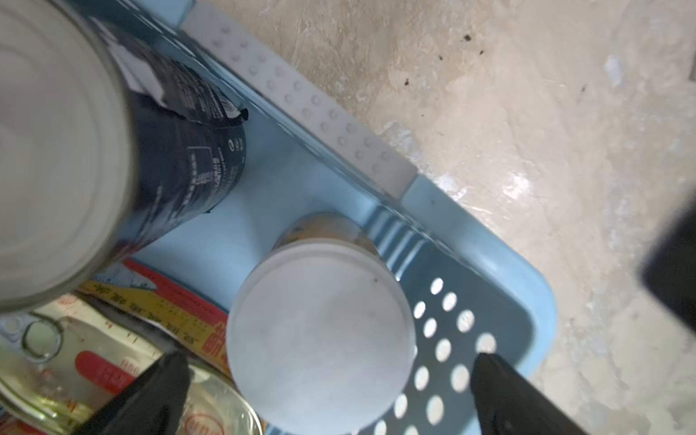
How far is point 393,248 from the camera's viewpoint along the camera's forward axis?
0.560 ft

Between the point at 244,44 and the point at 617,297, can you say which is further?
the point at 617,297

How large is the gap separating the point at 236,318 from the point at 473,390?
0.080 metres

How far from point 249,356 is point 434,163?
124 millimetres

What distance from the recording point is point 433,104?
0.158 meters

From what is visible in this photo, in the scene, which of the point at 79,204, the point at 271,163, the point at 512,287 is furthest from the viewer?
the point at 271,163

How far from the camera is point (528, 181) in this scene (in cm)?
17.0

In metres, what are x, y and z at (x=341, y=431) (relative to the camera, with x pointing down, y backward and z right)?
(0.066, -0.106, -0.003)

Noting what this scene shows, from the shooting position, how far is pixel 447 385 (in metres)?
0.121

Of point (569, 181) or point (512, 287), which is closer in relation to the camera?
point (512, 287)

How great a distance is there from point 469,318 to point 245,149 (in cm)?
12.7

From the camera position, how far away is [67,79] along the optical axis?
0.051 metres

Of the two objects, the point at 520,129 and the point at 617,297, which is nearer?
the point at 520,129

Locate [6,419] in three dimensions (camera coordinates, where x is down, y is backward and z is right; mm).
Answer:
(103, -162, -186)

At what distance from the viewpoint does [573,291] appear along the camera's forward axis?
18.3 centimetres

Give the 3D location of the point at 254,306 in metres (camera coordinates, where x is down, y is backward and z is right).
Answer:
(0.026, -0.098, -0.030)

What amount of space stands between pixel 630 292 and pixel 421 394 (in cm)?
14.5

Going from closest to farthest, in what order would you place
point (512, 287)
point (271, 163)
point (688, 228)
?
point (512, 287), point (271, 163), point (688, 228)

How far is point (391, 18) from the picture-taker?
14.9cm

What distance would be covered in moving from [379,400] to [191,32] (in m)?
0.114

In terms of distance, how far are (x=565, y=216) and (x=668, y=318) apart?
8.6cm

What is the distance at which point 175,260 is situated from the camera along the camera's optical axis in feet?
0.543

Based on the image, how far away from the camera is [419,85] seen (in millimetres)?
156
